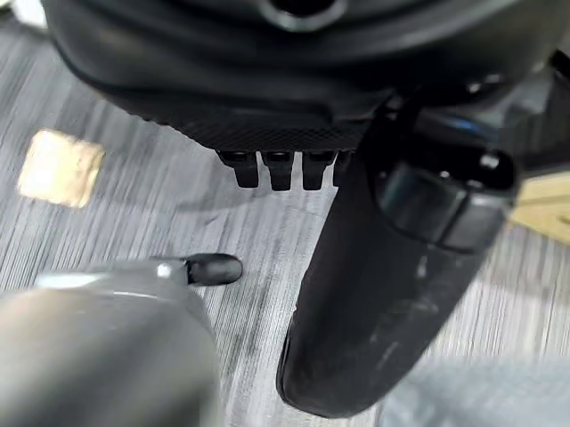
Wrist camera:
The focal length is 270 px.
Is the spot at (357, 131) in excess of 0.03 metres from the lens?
Yes.

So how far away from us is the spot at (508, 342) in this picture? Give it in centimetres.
83 centimetres.

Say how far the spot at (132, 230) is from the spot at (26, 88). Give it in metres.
0.34 metres.

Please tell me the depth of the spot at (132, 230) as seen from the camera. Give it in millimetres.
557 millimetres.

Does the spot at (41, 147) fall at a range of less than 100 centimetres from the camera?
Yes.

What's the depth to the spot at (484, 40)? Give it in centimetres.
4 centimetres.

